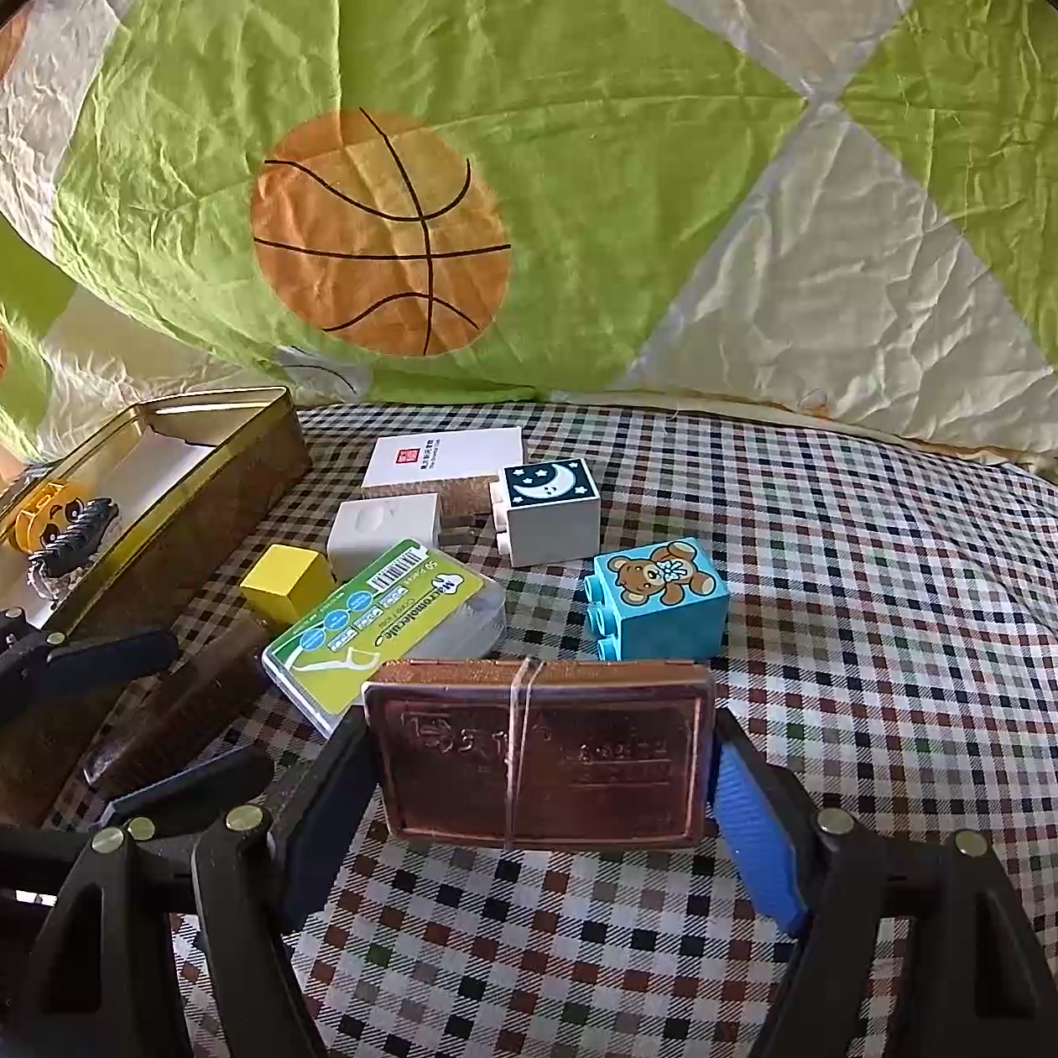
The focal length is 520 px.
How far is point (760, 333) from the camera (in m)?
0.243
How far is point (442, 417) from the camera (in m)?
0.323
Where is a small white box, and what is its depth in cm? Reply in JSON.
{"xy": [449, 463], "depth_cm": 23.1}
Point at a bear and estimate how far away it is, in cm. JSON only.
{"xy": [668, 570], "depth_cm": 16.7}
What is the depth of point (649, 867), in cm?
12.6
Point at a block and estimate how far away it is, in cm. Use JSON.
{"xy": [547, 505], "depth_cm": 19.8}
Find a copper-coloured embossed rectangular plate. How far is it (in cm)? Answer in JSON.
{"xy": [617, 740], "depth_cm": 9.8}
